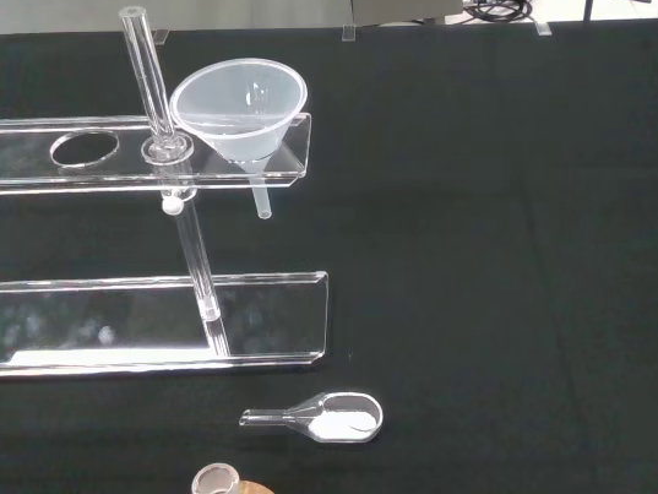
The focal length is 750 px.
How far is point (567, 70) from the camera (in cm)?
96.0
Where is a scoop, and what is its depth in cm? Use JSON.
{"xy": [338, 417], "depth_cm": 56.2}
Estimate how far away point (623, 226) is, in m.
0.736
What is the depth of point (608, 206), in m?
0.759
